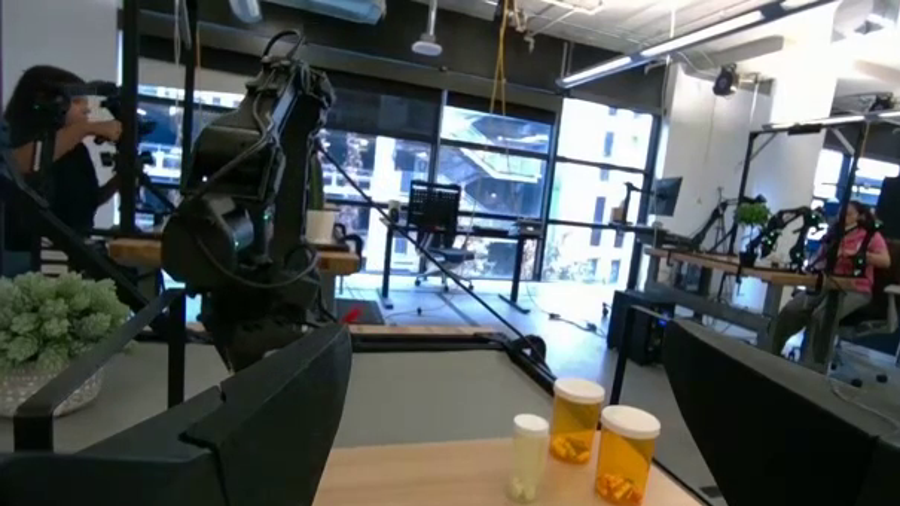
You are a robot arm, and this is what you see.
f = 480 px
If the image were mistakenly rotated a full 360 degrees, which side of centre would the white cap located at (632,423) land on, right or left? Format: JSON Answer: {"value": "right"}
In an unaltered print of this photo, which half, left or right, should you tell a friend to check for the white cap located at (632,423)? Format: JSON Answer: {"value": "right"}
